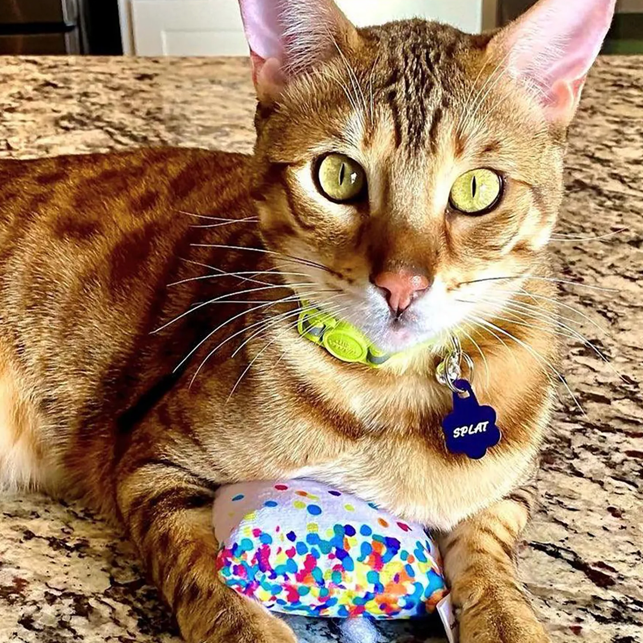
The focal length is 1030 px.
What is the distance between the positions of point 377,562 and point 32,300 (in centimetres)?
66

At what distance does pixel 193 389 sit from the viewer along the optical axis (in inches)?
44.4

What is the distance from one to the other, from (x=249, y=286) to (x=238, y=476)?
0.25m

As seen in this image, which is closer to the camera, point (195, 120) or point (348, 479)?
point (348, 479)

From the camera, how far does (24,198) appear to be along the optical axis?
142cm

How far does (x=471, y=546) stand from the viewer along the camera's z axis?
1004mm

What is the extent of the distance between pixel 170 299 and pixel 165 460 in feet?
0.80

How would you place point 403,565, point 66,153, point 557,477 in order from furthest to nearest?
point 66,153 → point 557,477 → point 403,565

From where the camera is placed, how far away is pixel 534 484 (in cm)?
107

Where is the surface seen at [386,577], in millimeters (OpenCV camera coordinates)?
(55, 219, 871)

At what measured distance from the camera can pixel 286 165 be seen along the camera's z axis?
1063mm

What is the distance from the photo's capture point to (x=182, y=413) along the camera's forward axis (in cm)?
112

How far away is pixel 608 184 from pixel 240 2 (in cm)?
88

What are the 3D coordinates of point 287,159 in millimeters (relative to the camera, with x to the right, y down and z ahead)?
(-34, -165, 1056)

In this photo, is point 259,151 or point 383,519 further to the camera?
point 259,151

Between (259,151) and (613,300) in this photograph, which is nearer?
(259,151)

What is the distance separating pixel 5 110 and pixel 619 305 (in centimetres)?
123

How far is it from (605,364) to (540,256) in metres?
0.27

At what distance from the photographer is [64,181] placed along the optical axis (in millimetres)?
1446

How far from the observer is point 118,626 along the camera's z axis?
0.88 m

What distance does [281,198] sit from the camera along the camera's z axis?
1.07 m

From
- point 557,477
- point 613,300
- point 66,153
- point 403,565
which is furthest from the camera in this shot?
point 66,153

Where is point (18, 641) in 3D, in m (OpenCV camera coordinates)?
(-0.25, 0.27, 0.85)
